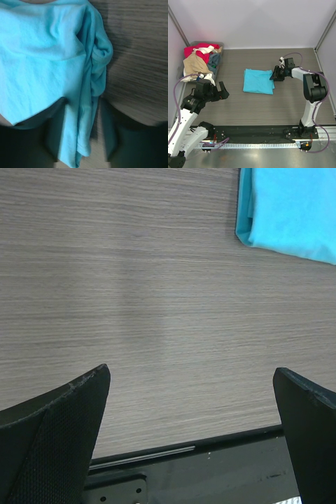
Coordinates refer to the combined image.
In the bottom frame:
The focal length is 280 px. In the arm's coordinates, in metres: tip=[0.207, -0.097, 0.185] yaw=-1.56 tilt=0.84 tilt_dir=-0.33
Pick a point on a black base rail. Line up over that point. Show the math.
Black base rail: at (185, 469)
Where the gripper would land: (141, 339)
Gap right in the image ≈ 0.054 m
Gap up in the image ≈ -0.170 m
Image right, in the arm's axes = (cos(yaw), sin(yaw)) = (cos(-1.56), sin(-1.56)) = (0.011, -1.000)
Image up, in the arm's axes = (-sin(yaw), cos(yaw)) = (1.000, 0.011)
Move = gap right · image right + gap up · image up = 0.054 · (0.011, -1.000) + (-0.170) · (1.000, 0.011) = (-0.169, -0.056) m
New position = tip + move = (0.207, -0.097) + (-0.169, -0.056) = (0.038, -0.153) m
Distance to move = √((-0.169)² + (-0.056)²) = 0.178 m
Lined up before the move (within 0.02 m)? 0.178 ≥ 0.02, so no
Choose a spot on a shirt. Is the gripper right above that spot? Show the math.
Shirt: at (315, 213)
Where the gripper would land: (141, 339)
Gap right in the image ≈ 0.216 m
Gap up in the image ≈ 0.156 m
Image right, in the arm's axes = (cos(yaw), sin(yaw)) = (cos(-1.56), sin(-1.56)) = (0.011, -1.000)
Image up, in the arm's axes = (-sin(yaw), cos(yaw)) = (1.000, 0.011)
Move = gap right · image right + gap up · image up = 0.216 · (0.011, -1.000) + 0.156 · (1.000, 0.011) = (0.158, -0.214) m
New position = tip + move = (0.207, -0.097) + (0.158, -0.214) = (0.365, -0.311) m
Distance to move = √(0.158² + (-0.214)²) = 0.266 m
Lined up (within 0.02 m)? 0.266 ≥ 0.02, so no
